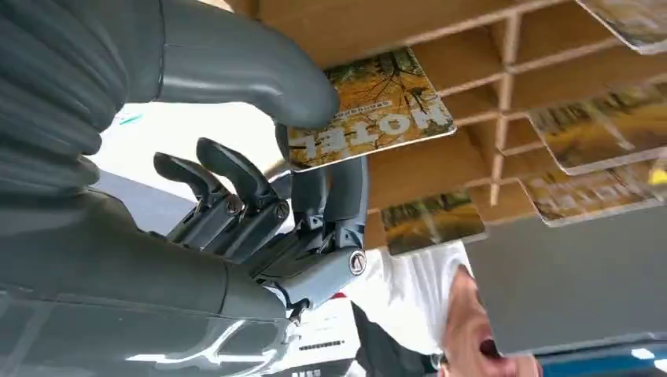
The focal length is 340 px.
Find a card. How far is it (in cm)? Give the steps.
Position in the image: (436, 220)
Edge pixels: (385, 231), (478, 213)
Size in pixels = √((478 - 385)² + (231 - 213)²) = 95 px
Physical size ≈ 5.6 cm
Depth = focal length · physical size / size in pixels = 340 · 5.6 / 95 = 20.0 cm
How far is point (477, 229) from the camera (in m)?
0.192
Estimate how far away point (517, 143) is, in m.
0.185
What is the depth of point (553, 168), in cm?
20.0
